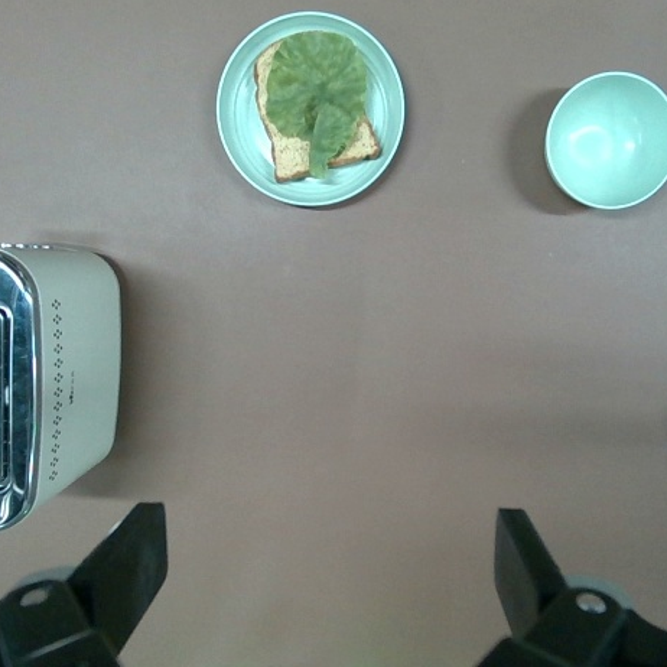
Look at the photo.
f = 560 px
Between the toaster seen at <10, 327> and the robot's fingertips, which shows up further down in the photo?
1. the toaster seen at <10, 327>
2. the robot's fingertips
2. the robot's fingertips
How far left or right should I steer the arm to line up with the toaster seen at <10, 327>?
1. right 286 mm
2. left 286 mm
2. left 286 mm
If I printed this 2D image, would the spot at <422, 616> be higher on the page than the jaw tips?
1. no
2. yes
1. no
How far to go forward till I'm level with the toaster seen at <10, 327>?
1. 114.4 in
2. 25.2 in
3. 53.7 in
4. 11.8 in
4. 11.8 in
